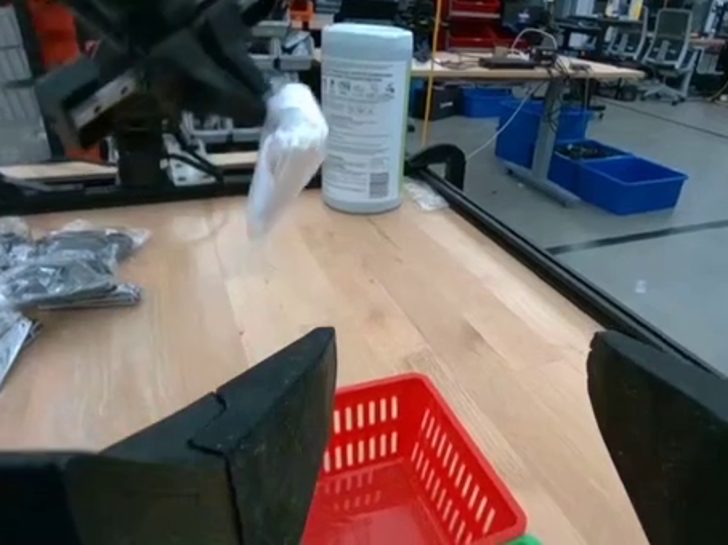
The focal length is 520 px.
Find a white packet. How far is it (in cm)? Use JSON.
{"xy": [294, 138], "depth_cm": 29.0}
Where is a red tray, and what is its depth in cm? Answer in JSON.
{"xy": [411, 488], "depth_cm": 29.9}
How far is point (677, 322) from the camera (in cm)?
204.3
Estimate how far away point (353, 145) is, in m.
0.607
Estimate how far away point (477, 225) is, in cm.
63.4
